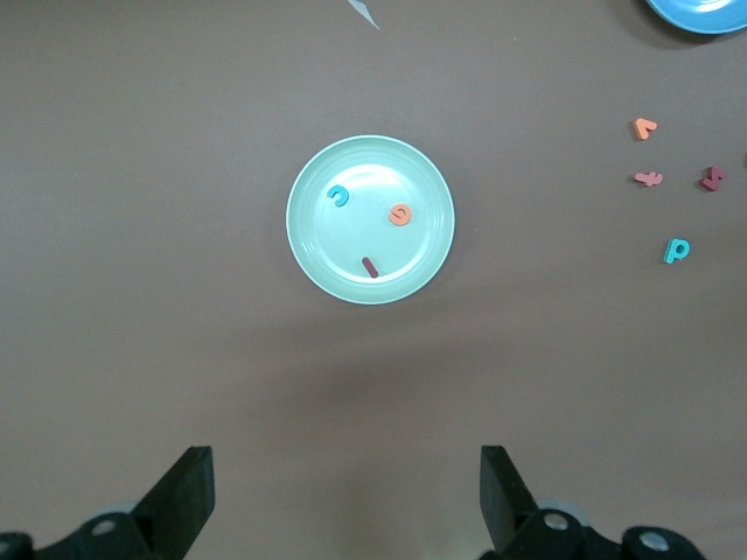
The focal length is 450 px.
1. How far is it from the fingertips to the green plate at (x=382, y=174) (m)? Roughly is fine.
0.42 meters, roughly.
